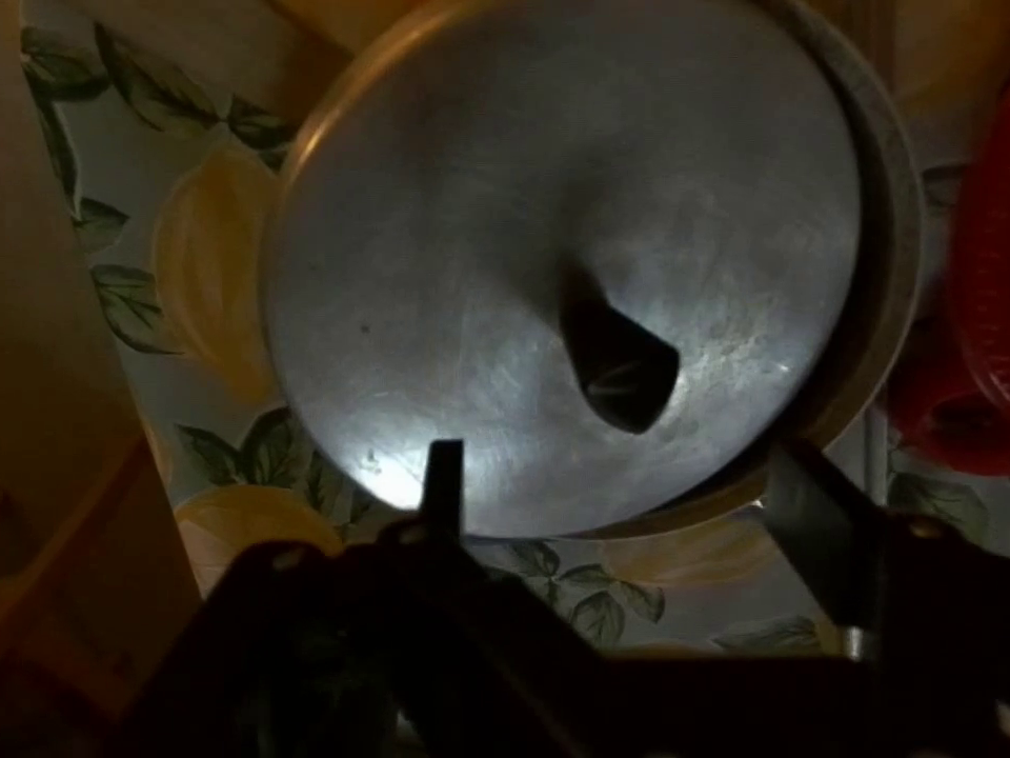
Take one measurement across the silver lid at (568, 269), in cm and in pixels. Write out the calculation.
Physical span ≈ 16.1 cm
Edge pixels: (261, 269), (910, 269)
Span in the image = 910 − 261 = 649 px
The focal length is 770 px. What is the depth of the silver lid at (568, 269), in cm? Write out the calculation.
Depth = focal length × physical span / span in the image = 770 × 16.1 / 649 = 19.1 cm
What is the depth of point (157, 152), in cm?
25.4
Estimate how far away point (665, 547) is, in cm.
31.2
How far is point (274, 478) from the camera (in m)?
0.315
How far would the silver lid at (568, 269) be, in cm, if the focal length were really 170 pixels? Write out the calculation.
Depth = focal length × physical span / span in the image = 170 × 16.1 / 649 = 4.2 cm
